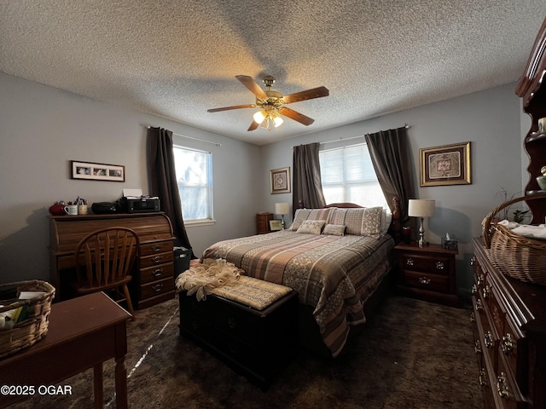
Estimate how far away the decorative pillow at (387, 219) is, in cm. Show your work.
Edge pixels: (386, 208), (385, 233)
True size ≈ 37.2 cm
Size in the image = sqrt((386 - 385)^2 + (233 - 208)^2) = 25 px
Focal length ≈ 220 px
Depth = focal length * true size / size in the image = 220 * 37.2 / 25 = 327.4 cm
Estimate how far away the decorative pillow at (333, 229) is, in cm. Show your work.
Edge pixels: (323, 229), (345, 230)
True size ≈ 30.2 cm
Size in the image = sqrt((345 - 323)^2 + (230 - 229)^2) = 22 px
Depth = focal length * true size / size in the image = 220 * 30.2 / 22 = 302.0 cm
